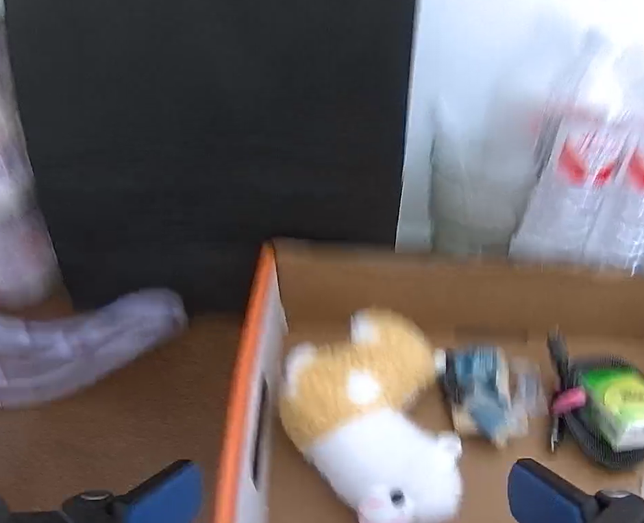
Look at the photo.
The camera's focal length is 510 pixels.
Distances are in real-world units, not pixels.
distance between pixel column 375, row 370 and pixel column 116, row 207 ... 20.6 cm
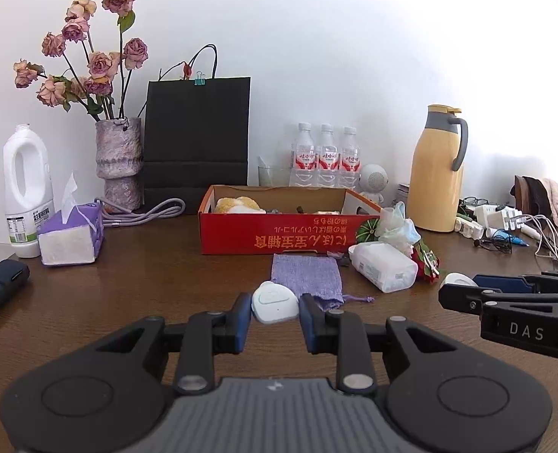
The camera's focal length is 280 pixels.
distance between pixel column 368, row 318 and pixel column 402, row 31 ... 83.6 cm
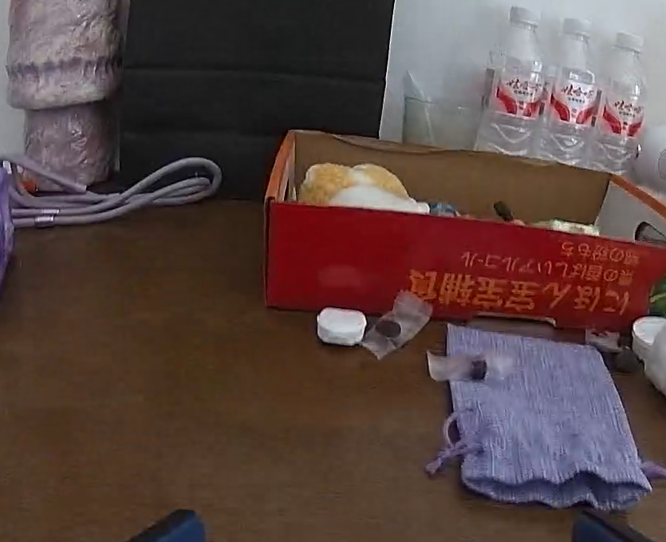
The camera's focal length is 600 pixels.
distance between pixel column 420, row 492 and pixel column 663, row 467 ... 12.6 cm
